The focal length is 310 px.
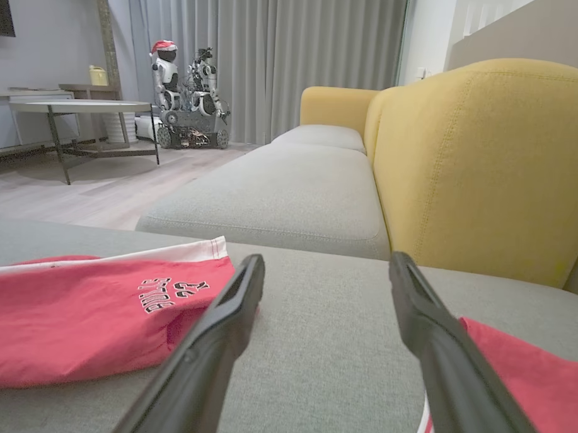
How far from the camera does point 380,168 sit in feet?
3.657

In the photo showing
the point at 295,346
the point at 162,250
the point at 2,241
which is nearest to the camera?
the point at 295,346

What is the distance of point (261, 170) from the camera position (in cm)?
95.2

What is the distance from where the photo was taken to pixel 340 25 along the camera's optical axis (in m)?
3.392

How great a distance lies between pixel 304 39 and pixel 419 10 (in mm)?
1354

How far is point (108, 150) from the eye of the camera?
2787 mm

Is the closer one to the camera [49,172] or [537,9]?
[537,9]

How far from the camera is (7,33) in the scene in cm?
241.1

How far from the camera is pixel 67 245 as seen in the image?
46.0cm

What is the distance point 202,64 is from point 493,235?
141.41 inches

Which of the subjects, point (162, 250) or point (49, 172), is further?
point (49, 172)

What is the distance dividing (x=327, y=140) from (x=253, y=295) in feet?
6.085

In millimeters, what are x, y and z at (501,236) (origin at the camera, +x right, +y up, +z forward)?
(361, -34, 490)

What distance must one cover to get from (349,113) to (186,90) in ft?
6.094

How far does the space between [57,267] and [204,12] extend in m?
4.011

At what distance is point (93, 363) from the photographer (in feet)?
0.727

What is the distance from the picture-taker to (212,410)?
0.065 meters

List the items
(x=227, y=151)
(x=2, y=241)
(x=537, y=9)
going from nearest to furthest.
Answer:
(x=2, y=241) → (x=537, y=9) → (x=227, y=151)

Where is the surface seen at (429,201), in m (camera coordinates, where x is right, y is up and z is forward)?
(0.244, 0.026, 0.520)

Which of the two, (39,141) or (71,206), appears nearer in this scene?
(71,206)

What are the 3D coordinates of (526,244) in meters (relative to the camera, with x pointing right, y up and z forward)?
(0.406, -0.047, 0.486)

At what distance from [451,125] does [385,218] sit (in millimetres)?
360

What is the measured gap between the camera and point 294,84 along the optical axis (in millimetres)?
3664
